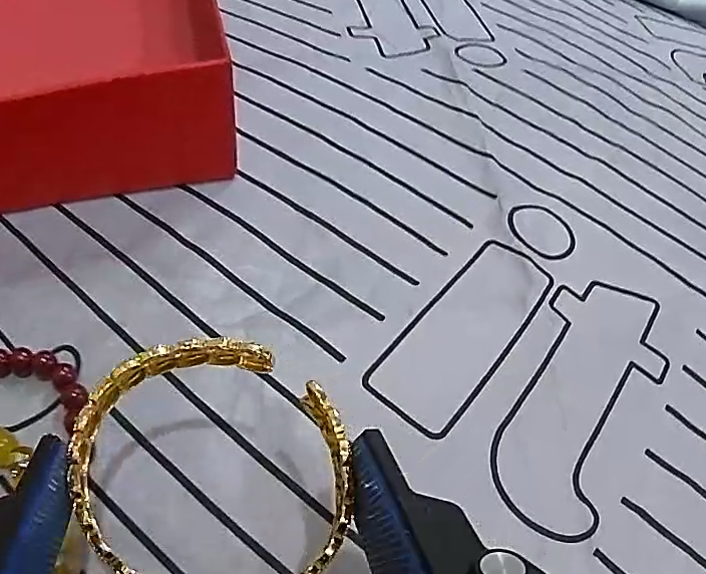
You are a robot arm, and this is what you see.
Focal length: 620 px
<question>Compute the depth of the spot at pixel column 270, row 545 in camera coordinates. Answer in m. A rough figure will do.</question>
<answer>roughly 0.14 m</answer>
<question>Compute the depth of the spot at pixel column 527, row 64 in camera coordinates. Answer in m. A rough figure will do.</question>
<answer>roughly 0.29 m</answer>
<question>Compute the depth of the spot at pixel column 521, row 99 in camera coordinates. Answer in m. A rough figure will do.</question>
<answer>roughly 0.27 m</answer>
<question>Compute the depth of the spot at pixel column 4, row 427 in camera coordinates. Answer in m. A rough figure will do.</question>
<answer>roughly 0.15 m</answer>
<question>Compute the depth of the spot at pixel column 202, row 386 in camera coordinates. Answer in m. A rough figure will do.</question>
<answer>roughly 0.17 m</answer>
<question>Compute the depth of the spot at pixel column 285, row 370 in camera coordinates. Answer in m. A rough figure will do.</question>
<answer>roughly 0.18 m</answer>
